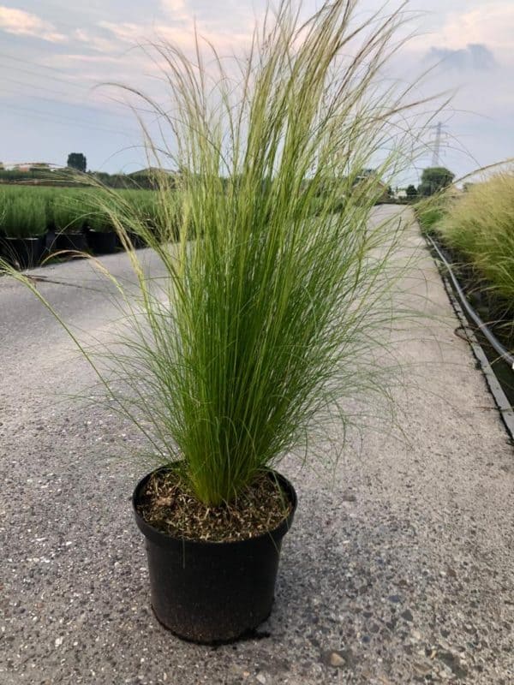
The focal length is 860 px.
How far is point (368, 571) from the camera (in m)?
1.553
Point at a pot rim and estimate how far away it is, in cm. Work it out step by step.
Location: (213, 545)
Edge pixels: (136, 522), (294, 515)
Size in pixels = √((294 − 136)² + (522 − 515)²) = 158 px
True size ≈ 24.1 cm
Depth = focal length × true size ÷ size in pixels = 860 × 24.1 ÷ 158 = 131.2 cm
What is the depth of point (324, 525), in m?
1.686
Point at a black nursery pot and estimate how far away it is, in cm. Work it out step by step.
Location: (212, 579)
Edge pixels: (151, 589), (277, 568)
Size in pixels = √((277 − 151)² + (589 − 568)²) = 128 px
True size ≈ 19.9 cm
Depth = focal length × true size ÷ size in pixels = 860 × 19.9 ÷ 128 = 133.7 cm
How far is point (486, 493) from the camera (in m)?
1.867
